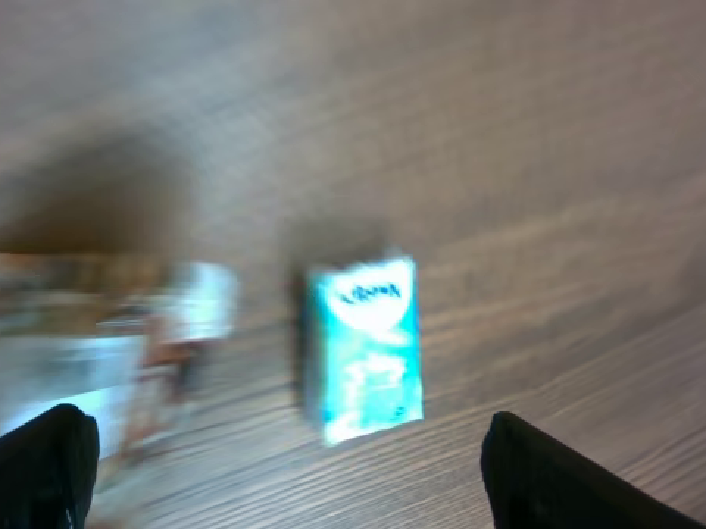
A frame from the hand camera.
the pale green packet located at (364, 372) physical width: 45 mm
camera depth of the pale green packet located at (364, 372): 197 mm
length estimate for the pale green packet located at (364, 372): 73 mm
